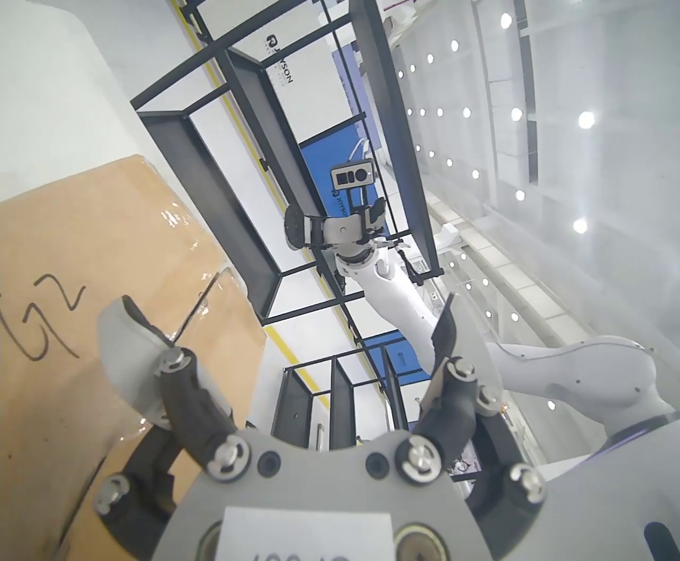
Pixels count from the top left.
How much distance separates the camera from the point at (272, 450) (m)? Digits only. 0.057
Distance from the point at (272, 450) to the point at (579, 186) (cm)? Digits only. 518.3
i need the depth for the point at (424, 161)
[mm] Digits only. 5386
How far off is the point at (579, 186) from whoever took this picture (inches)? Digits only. 134.1
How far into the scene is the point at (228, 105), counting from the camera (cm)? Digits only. 236.4
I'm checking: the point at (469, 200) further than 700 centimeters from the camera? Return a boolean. False
